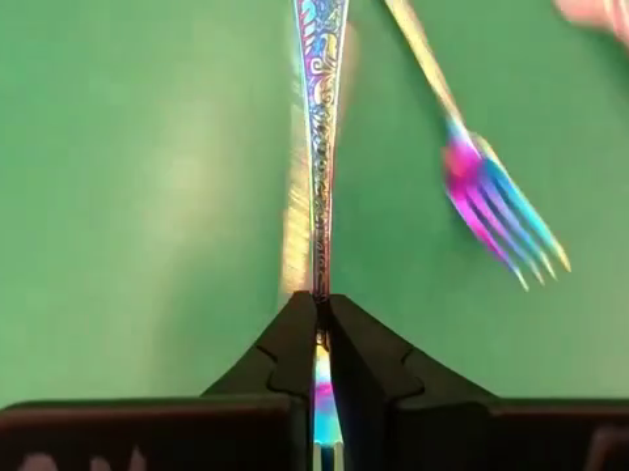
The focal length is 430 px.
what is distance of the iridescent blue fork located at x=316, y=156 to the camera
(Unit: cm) Estimated at 16.0 cm.
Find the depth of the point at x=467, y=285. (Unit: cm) Its depth is about 16.8 cm.
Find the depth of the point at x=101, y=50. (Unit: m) 0.159 m.
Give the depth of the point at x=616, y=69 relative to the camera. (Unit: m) The camera is 0.170 m from the point at x=616, y=69.
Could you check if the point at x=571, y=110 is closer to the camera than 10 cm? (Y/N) N
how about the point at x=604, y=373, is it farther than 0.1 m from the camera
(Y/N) Y
